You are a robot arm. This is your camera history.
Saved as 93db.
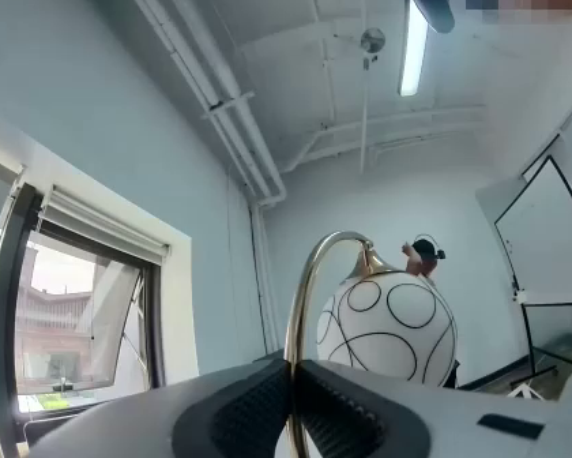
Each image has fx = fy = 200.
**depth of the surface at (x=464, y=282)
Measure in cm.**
191 centimetres

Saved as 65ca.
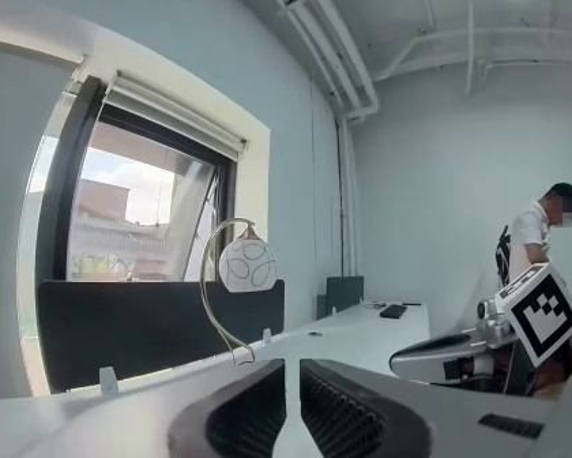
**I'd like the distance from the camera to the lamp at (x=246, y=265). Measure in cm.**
39 centimetres

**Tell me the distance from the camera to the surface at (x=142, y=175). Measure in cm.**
84 centimetres

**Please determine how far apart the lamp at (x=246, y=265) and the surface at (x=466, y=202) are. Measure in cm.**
214 centimetres

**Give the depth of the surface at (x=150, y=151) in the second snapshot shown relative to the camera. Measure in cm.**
85 centimetres

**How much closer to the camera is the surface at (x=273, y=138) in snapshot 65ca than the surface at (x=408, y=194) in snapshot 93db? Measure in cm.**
142 centimetres

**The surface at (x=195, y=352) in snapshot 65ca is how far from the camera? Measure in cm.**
48 centimetres

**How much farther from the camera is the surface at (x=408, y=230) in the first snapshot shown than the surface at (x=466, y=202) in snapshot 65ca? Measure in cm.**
72 centimetres

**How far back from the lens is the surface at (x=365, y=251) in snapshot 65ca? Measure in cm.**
200 centimetres

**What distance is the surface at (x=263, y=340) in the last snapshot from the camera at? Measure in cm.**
70 centimetres

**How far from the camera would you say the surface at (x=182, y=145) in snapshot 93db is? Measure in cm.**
132 centimetres

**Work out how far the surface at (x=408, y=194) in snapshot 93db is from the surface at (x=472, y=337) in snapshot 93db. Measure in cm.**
194 centimetres

